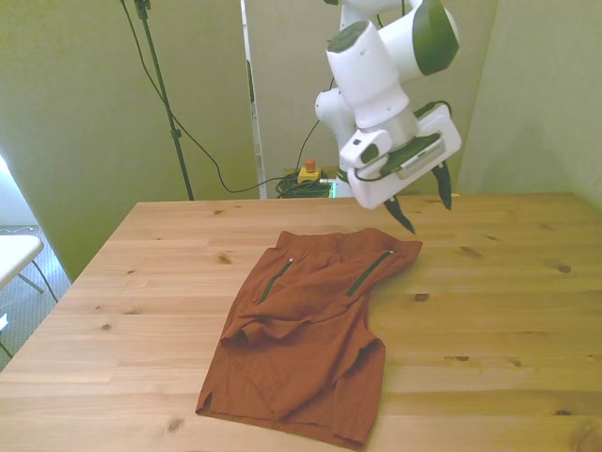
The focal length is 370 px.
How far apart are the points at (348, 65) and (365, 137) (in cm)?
11.0
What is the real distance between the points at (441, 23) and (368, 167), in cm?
22.2
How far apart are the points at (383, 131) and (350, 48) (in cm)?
12.3
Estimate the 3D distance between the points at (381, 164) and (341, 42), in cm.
18.5
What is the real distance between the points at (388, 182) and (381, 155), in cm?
5.6
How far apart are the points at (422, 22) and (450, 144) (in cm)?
18.9
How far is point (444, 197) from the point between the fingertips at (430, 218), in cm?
4.6
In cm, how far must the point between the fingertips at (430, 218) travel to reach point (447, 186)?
6.5
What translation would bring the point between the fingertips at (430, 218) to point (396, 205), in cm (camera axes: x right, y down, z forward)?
-7.2, -2.2, -4.1
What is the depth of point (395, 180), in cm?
60.8
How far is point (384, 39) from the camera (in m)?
0.566
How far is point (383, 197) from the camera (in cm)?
61.3
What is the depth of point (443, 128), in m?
0.597
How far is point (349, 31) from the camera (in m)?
0.517
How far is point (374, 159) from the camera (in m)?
0.569
